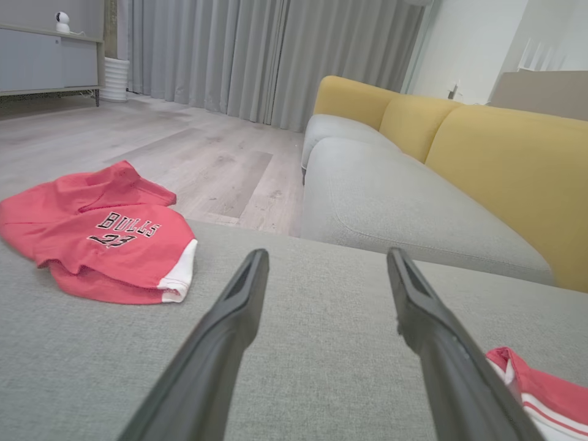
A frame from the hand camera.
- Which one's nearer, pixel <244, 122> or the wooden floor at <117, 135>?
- Pretty sure it's the wooden floor at <117, 135>.
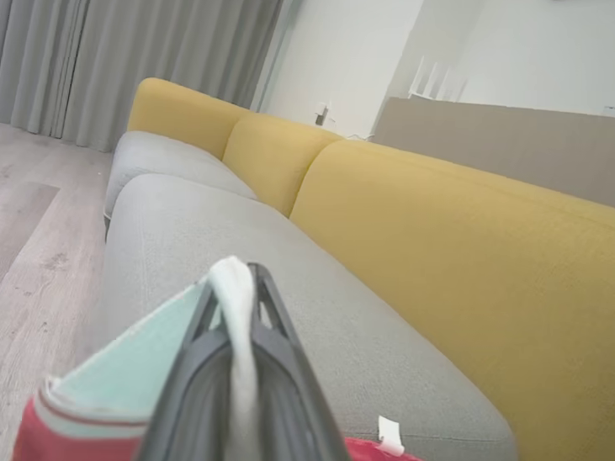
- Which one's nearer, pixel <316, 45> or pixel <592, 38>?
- Pretty sure it's pixel <592, 38>.
